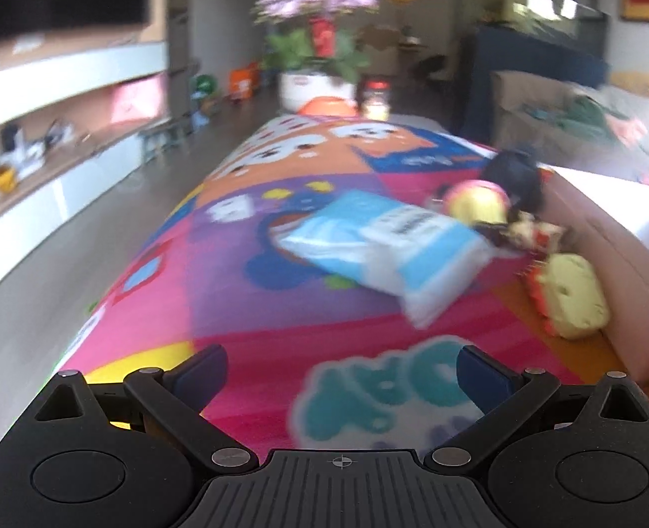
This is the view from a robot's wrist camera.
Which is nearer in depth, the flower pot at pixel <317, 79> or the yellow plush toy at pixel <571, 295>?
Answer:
yellow plush toy
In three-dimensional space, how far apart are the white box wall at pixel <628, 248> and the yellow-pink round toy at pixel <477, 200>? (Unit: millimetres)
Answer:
124
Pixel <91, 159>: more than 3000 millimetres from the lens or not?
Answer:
No
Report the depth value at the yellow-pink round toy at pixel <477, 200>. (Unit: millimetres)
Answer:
272
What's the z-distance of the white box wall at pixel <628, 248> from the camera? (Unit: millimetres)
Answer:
182
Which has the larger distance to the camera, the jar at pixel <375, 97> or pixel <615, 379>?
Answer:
jar at pixel <375, 97>
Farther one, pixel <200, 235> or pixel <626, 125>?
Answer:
pixel <626, 125>
